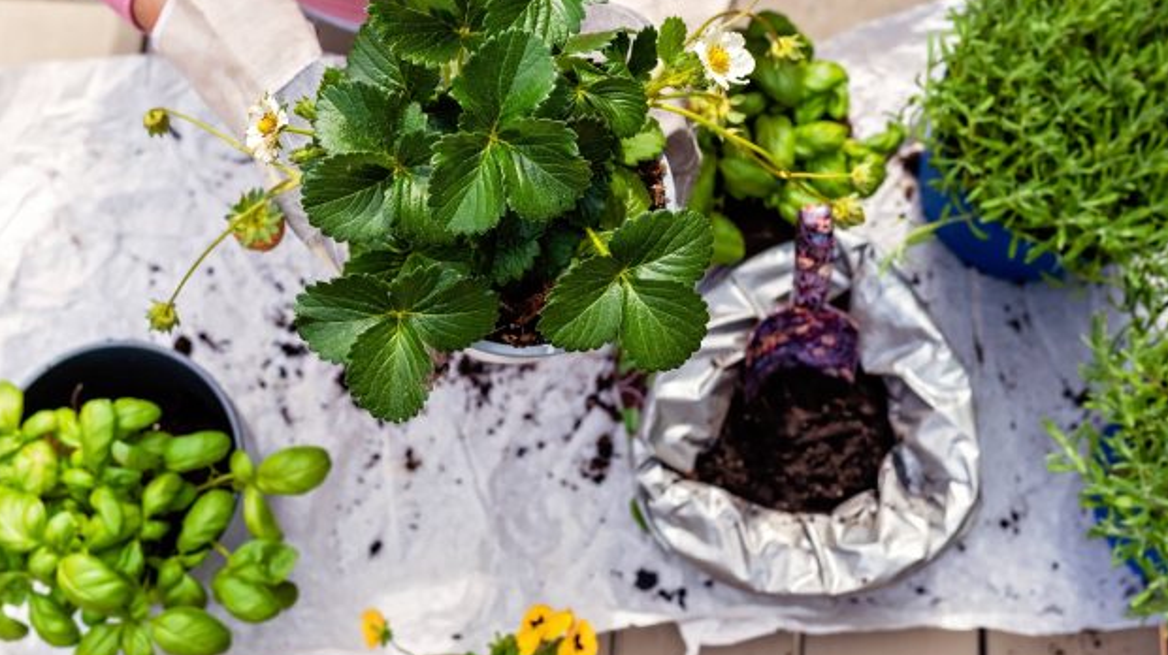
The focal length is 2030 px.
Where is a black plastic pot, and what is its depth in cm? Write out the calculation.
Location: (136, 381)
Opposite edges: (38, 373), (232, 403)
Span in the image = √((232 − 38)² + (403 − 373)²) = 196 px
Actual span ≈ 11.0 cm
Depth = focal length × actual span / span in the image = 2030 × 11.0 / 196 = 113.9 cm
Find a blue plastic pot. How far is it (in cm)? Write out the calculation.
Location: (980, 236)
Opposite edges: (918, 187), (1061, 279)
Span in the image = √((1061 − 918)² + (279 − 187)²) = 170 px
Actual span ≈ 10.0 cm
Depth = focal length × actual span / span in the image = 2030 × 10.0 / 170 = 119.4 cm
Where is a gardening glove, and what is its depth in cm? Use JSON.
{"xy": [243, 47], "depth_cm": 98.6}
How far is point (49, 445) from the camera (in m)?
1.092
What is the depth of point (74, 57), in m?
1.302
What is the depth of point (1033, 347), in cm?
122.6
